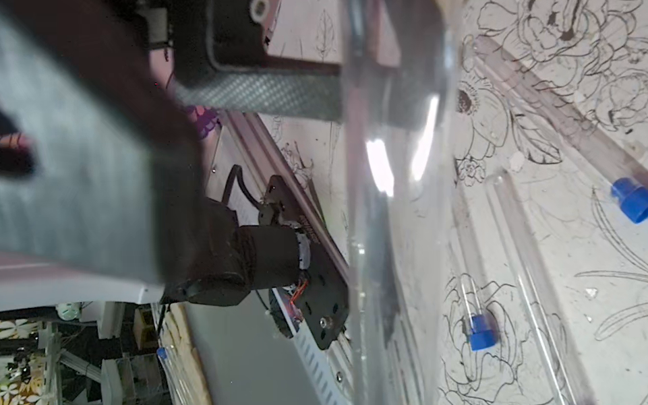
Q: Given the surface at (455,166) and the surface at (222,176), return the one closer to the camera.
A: the surface at (455,166)
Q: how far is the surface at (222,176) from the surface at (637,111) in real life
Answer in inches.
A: about 23.7 inches
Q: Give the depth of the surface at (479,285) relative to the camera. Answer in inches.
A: about 11.9 inches
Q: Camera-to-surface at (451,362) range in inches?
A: about 12.7 inches
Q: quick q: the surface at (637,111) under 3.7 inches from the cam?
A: no
